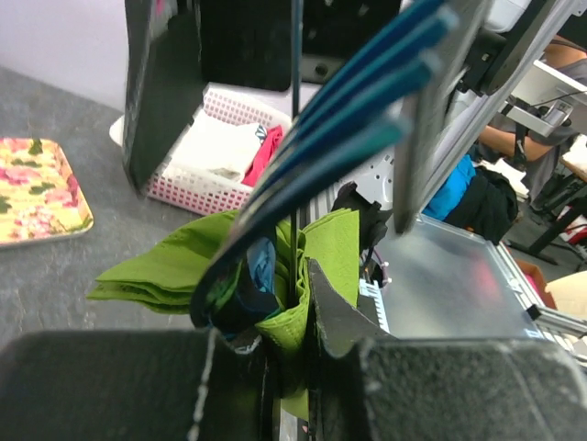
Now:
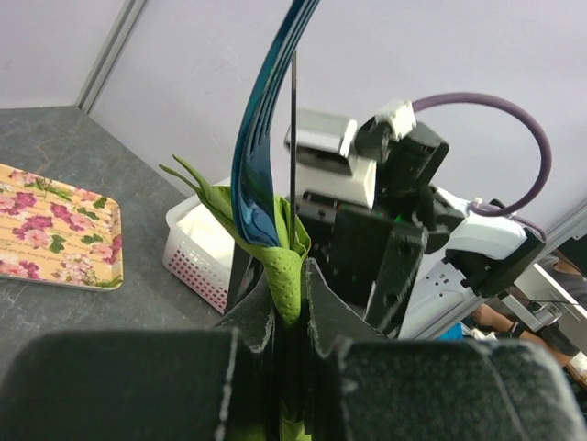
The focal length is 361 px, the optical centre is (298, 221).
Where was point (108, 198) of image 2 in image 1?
[43, 141]
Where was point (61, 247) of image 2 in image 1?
[8, 206]
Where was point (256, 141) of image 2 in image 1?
moved
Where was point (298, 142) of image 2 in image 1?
moved
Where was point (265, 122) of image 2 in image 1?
moved
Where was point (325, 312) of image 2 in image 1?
on the gripper
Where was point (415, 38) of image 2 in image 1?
out of view
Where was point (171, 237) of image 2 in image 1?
hidden
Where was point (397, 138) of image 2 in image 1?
out of view
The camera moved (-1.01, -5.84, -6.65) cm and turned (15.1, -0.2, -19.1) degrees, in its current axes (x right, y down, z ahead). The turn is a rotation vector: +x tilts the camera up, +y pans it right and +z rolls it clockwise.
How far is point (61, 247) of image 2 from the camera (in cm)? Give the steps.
In image 1: (8, 206)
Lens distortion: small
Corrected for the turn = (8, 206) rotated by (-15.1, 0.2, 19.1) degrees = (18, 206)
Parallax in x = 18 - 61 = -43 px
Pixels from centre = 18 - 298 = -280 px
Depth = (focal length · move right - pixels from centre · move ahead) / parallax = (361 · (-1.01) - (-280) · (-6.65)) / (-43) = (-364.61 - 1862) / (-43) = -2226.61 / (-43) = 51.8 cm
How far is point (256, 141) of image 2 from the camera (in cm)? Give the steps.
In image 1: it moved, so can't triangulate
Depth by eye ≈ 9.7 cm
